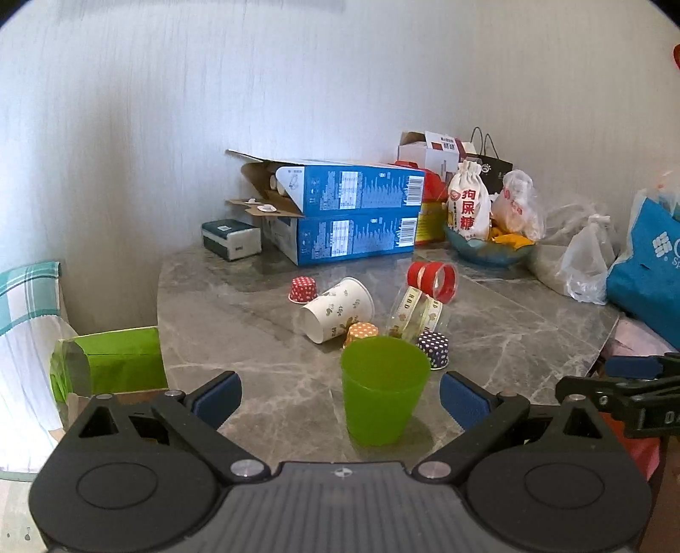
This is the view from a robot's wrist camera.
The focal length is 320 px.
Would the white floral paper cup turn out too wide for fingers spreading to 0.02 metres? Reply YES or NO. YES
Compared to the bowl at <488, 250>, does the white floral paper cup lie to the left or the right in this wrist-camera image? left
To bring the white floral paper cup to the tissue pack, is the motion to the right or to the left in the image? left
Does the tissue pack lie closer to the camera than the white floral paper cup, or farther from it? farther
